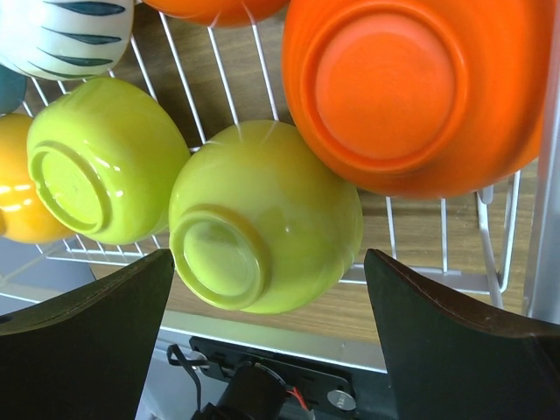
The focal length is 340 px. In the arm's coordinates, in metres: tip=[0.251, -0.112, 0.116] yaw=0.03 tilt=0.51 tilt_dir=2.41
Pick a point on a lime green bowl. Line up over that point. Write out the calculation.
Lime green bowl: pixel (267, 225)
Where the gripper would land: (267, 257)
Error right in the image ≈ -0.003 m
Error up in the image ≈ 0.012 m
Image right, in the arm's axes = (cos(yaw), sin(yaw)) = (cos(0.03), sin(0.03)) = (1.000, 0.030)
Image up, in the arm's axes = (-sin(yaw), cos(yaw)) = (-0.030, 1.000)
Move = error right × image right + error up × image up = -0.003 × (1.000, 0.030) + 0.012 × (-0.030, 1.000) = (-0.003, 0.012) m
Goal = tip + move = (0.251, -0.112) + (-0.003, 0.012) = (0.248, -0.100) m
Distance to move = √((-0.003)² + 0.012²) = 0.012 m
Lined up before moving (within 0.02 m)? 0.012 < 0.02, so yes
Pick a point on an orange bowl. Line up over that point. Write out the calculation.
Orange bowl: pixel (416, 96)
Where the gripper would land: (267, 257)
Error right in the image ≈ 0.049 m
Error up in the image ≈ 0.073 m
Image right, in the arm's axes = (cos(yaw), sin(yaw)) = (cos(0.03), sin(0.03)) = (1.000, 0.030)
Image up, in the arm's axes = (-sin(yaw), cos(yaw)) = (-0.030, 1.000)
Move = error right × image right + error up × image up = 0.049 × (1.000, 0.030) + 0.073 × (-0.030, 1.000) = (0.047, 0.074) m
Goal = tip + move = (0.251, -0.112) + (0.047, 0.074) = (0.298, -0.038) m
Distance to move = √(0.047² + 0.074²) = 0.088 m
Lined up before moving (within 0.02 m)? 0.088 ≥ 0.02, so no
